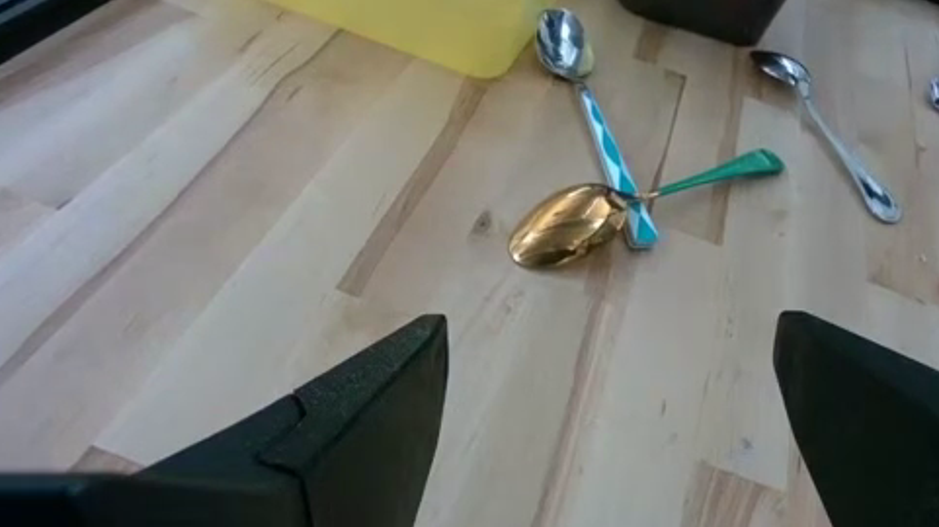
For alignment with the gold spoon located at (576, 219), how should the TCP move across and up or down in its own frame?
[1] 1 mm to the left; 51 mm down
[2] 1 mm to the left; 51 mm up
[1]
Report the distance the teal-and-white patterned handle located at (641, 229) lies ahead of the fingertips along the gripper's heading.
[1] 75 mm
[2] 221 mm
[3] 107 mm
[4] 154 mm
[2]
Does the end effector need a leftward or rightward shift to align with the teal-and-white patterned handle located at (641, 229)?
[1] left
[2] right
[2]
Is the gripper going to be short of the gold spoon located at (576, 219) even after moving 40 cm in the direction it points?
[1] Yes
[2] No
[2]
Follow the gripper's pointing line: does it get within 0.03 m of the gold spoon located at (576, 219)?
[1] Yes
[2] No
[2]
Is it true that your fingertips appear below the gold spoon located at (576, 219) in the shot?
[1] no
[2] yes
[2]
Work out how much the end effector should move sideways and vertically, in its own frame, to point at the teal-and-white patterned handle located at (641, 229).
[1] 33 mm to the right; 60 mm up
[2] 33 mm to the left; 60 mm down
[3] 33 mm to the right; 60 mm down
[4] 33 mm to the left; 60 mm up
[3]
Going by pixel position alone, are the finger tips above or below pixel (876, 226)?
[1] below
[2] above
[1]
